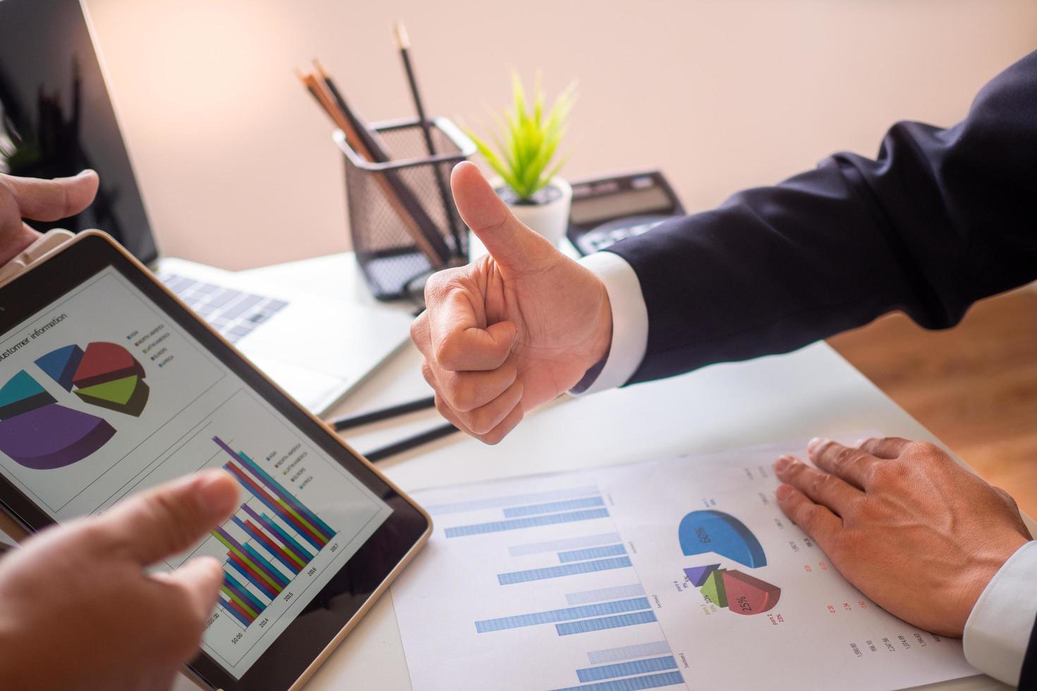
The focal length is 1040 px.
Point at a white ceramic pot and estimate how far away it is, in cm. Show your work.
Pixel: (536, 216)
Opposite edges: (468, 247), (571, 200)
Apparent size = √((571 − 468)² + (247 − 200)²) = 113 px
Real size ≈ 7.0 cm
Depth = focal length × real size ÷ apparent size = 1040 × 7.0 ÷ 113 = 64.4 cm
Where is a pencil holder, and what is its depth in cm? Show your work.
Pixel: (405, 205)
Opposite edges: (396, 298), (413, 120)
Apparent size = √((413 − 396)² + (298 − 120)²) = 179 px
Real size ≈ 11.0 cm
Depth = focal length × real size ÷ apparent size = 1040 × 11.0 ÷ 179 = 63.9 cm
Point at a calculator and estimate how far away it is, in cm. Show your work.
Pixel: (618, 209)
Opposite edges: (568, 226), (672, 190)
Apparent size = √((672 − 568)² + (226 − 190)²) = 110 px
Real size ≈ 7.5 cm
Depth = focal length × real size ÷ apparent size = 1040 × 7.5 ÷ 110 = 70.9 cm
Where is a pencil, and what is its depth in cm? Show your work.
Pixel: (426, 130)
Opposite edges: (397, 22), (459, 256)
Apparent size = √((459 − 397)² + (256 − 22)²) = 242 px
Real size ≈ 14.6 cm
Depth = focal length × real size ÷ apparent size = 1040 × 14.6 ÷ 242 = 62.7 cm
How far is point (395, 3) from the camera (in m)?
0.778
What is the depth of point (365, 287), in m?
0.665
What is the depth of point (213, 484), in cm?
34.3
